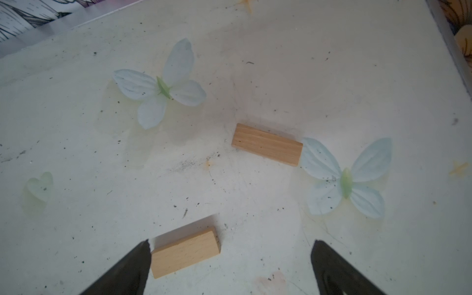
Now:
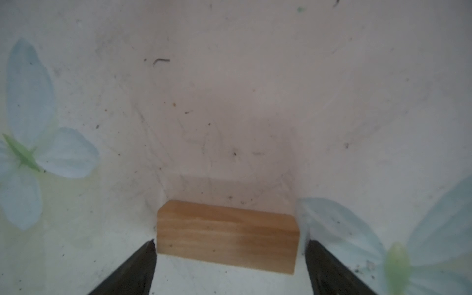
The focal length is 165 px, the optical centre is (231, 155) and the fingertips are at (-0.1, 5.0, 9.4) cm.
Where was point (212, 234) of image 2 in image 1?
[261, 138]
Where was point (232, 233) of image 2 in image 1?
[271, 139]
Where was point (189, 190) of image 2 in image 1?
[249, 123]
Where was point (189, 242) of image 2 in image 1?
[249, 140]
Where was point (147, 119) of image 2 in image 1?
[236, 85]
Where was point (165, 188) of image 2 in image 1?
[237, 120]
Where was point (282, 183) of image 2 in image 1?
[295, 128]
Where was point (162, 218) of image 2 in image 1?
[239, 127]
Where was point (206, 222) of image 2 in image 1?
[260, 132]
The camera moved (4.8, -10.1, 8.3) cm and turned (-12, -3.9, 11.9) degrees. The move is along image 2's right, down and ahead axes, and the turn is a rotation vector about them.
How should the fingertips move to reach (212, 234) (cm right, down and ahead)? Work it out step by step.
Same point in image 1: (261, 138)
Lens distortion: small
Without the rotation = (261, 138) rotated by (12, 3.9, -11.9) degrees = (266, 94)
Parallax in y = 94 − 234 = -140 px
Pixels from centre = 94 − 155 = -61 px
Depth = (focal length × move down − pixels from centre × move ahead) / parallax = (165 × (-10.1) − (-61) × 8.3) / (-140) = (-1666.5 − (-506.3)) / (-140) = -1160.2 / (-140) = 8.3 cm
Right of the camera ≈ -1.0 cm
Down from the camera ≈ 3.7 cm
Offset = (right, down, depth) − fingertips = (-1.0, 3.7, 8.3) − (-0.1, 5.0, 9.4) = (-0.9, -1.3, -1.1) cm
If I closed now, would that point be between the fingertips? maybe
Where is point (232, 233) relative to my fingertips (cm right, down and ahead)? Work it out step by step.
Same point in image 1: (271, 139)
Lens distortion: small
Without the rotation = (271, 139) rotated by (12, 3.9, -11.9) degrees = (277, 93)
Parallax in y = 93 − 233 = -140 px
Pixels from centre = 93 − 155 = -62 px
Depth = (focal length × move down − pixels from centre × move ahead) / parallax = (165 × (-10.1) − (-62) × 8.3) / (-140) = (-1666.5 − (-514.6)) / (-140) = -1151.9 / (-140) = 8.2 cm
Right of the camera ≈ 0.1 cm
Down from the camera ≈ 3.6 cm
Offset = (right, down, depth) − fingertips = (0.1, 3.6, 8.2) − (-0.1, 5.0, 9.4) = (0.2, -1.4, -1.2) cm
If I closed now, would that point be between the fingertips? maybe
